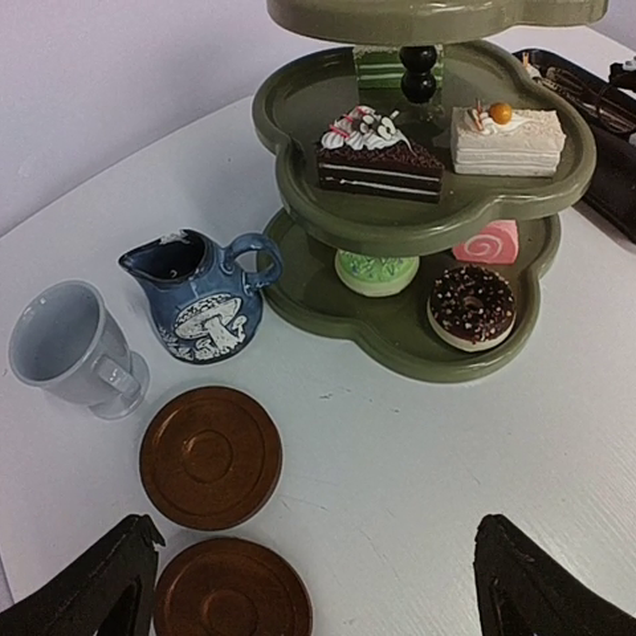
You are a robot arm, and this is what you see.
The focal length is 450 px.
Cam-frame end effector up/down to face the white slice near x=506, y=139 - up
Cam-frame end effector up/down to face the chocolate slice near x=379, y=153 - up
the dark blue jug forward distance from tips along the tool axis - 22.5 cm
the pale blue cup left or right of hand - left
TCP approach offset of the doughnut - 23.1 cm
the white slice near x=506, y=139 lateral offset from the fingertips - right by 10.4 cm
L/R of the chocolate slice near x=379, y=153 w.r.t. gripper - right
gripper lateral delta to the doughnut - right by 11.2 cm
